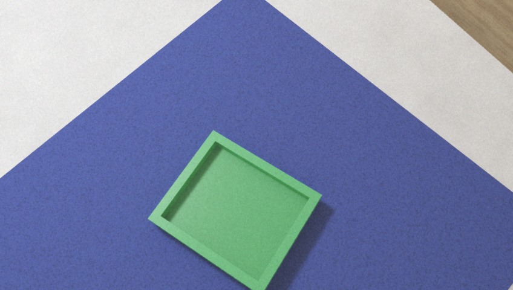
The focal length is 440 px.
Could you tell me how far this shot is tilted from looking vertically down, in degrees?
22
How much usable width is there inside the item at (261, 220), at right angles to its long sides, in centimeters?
7
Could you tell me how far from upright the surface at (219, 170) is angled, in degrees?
90
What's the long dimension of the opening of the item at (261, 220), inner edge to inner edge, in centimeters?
8
